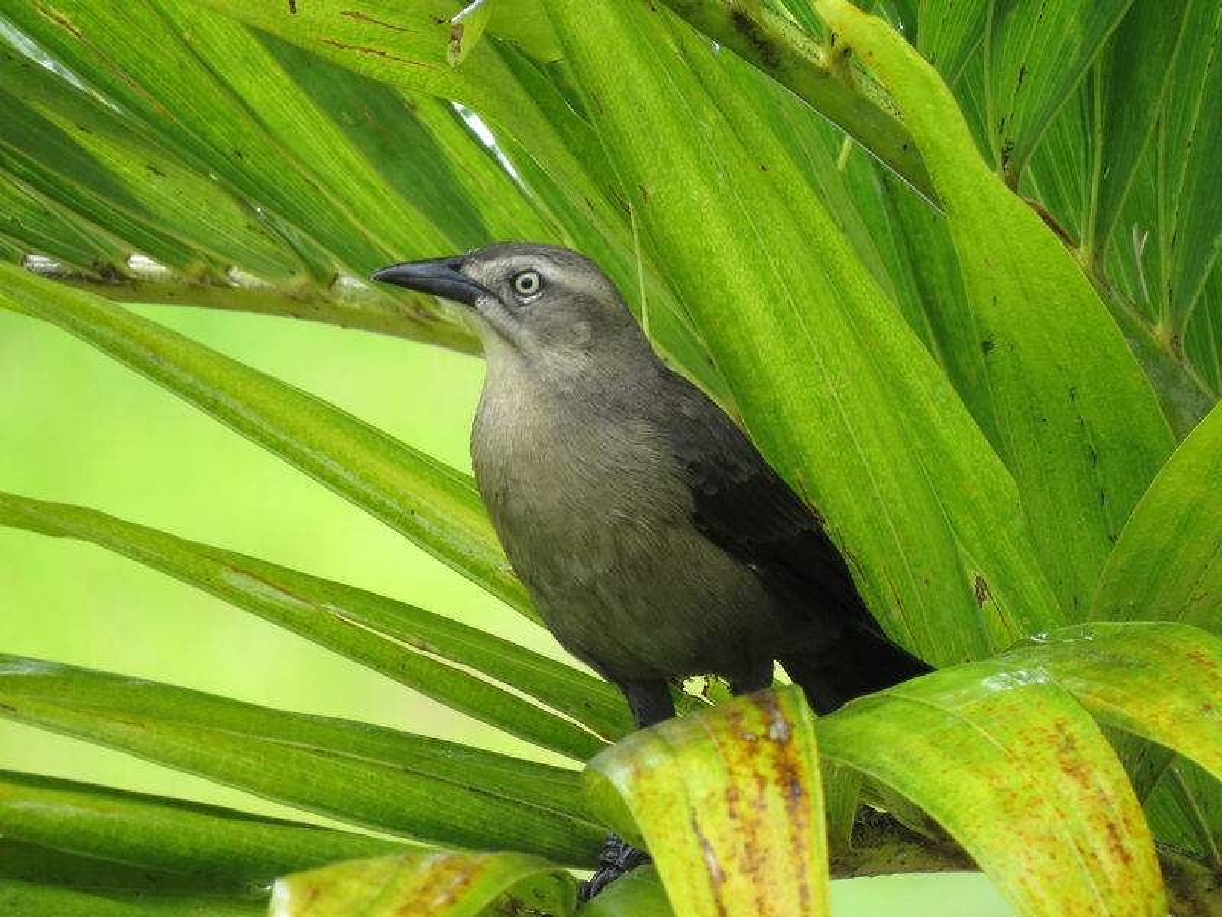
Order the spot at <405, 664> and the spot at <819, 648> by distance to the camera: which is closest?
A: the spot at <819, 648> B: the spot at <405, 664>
B
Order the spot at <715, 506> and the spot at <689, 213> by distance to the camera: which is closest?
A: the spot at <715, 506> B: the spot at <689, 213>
B
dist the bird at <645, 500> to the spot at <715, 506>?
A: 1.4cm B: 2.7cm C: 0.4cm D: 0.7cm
B
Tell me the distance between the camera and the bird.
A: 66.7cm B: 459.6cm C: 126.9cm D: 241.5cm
A
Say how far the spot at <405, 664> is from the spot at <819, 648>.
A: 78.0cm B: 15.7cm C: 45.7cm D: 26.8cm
B
